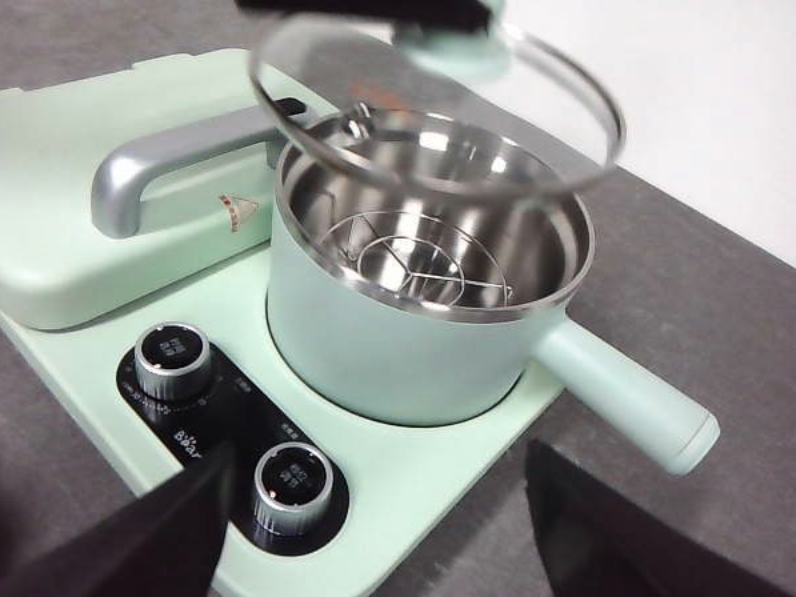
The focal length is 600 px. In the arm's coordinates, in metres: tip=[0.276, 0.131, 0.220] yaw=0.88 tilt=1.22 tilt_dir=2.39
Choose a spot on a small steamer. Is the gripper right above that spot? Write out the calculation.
Small steamer: at (408, 321)
Spot straight below the gripper: below the picture
Gap right in the picture ~ 0.022 m
Gap up in the picture ~ 0.110 m
Picture right, in the arm's axes = (cos(yaw), sin(yaw)) = (cos(0.88), sin(0.88)) = (0.637, 0.771)
Picture up, in the arm's axes = (-sin(yaw), cos(yaw)) = (-0.771, 0.637)
Move = gap right * picture right + gap up * picture up = 0.022 * (0.637, 0.771) + 0.110 * (-0.771, 0.637) = (-0.071, 0.087) m
New position = tip + move = (0.276, 0.131) + (-0.071, 0.087) = (0.205, 0.218) m
Distance to move = sqrt((-0.071)**2 + 0.087**2) = 0.112 m
Lined up (within 0.02 m)? 0.112 >= 0.02, so no
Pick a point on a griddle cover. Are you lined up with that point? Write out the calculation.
Griddle cover: at (63, 200)
Spot straight below the gripper: below the picture
Gap right in the picture ~ -0.150 m
Gap up in the picture ~ 0.199 m
Picture right, in the arm's axes = (cos(yaw), sin(yaw)) = (cos(0.88), sin(0.88)) = (0.637, 0.771)
Picture up, in the arm's axes = (-sin(yaw), cos(yaw)) = (-0.771, 0.637)
Move = gap right * picture right + gap up * picture up = -0.150 * (0.637, 0.771) + 0.199 * (-0.771, 0.637) = (-0.249, 0.011) m
New position = tip + move = (0.276, 0.131) + (-0.249, 0.011) = (0.027, 0.142) m
Distance to move = sqrt((-0.249)**2 + 0.011**2) = 0.249 m
Lined up (within 0.02 m)? 0.249 >= 0.02, so no
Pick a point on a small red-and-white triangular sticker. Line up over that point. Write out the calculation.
Small red-and-white triangular sticker: at (238, 208)
Spot straight below the gripper: below the picture
Gap right in the picture ~ -0.065 m
Gap up in the picture ~ 0.221 m
Picture right, in the arm's axes = (cos(yaw), sin(yaw)) = (cos(0.88), sin(0.88)) = (0.637, 0.771)
Picture up, in the arm's axes = (-sin(yaw), cos(yaw)) = (-0.771, 0.637)
Move = gap right * picture right + gap up * picture up = -0.065 * (0.637, 0.771) + 0.221 * (-0.771, 0.637) = (-0.212, 0.091) m
New position = tip + move = (0.276, 0.131) + (-0.212, 0.091) = (0.064, 0.222) m
Distance to move = sqrt((-0.212)**2 + 0.091**2) = 0.231 m
Already lined up (within 0.02 m)? 0.231 >= 0.02, so no
